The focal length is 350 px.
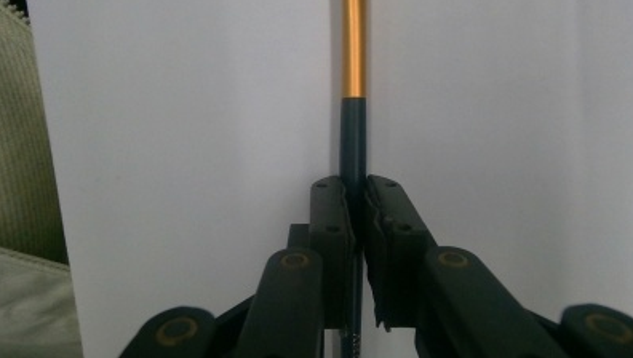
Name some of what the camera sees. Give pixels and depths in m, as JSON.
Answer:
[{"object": "makeup brush", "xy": [354, 111], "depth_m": 0.101}]

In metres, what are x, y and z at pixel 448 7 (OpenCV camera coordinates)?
(0.041, -0.053, 0.106)

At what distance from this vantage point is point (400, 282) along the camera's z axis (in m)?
0.070

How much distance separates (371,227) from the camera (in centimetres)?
8.0

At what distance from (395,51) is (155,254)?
10.1cm

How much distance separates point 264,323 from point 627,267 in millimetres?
126

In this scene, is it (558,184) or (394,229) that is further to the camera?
(558,184)

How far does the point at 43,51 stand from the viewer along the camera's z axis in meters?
0.110

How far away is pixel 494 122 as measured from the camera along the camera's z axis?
0.108 m

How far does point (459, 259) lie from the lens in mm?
66

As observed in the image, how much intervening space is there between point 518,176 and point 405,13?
0.206ft

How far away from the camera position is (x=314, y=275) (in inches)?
2.46

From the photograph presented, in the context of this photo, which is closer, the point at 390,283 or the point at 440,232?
the point at 390,283

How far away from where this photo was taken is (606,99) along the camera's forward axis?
0.107 metres

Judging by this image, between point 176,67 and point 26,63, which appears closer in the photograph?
point 176,67

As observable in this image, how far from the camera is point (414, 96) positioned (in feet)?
0.355

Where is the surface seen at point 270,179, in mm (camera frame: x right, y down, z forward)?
(-14, 0, 111)

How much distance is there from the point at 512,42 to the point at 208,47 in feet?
0.309
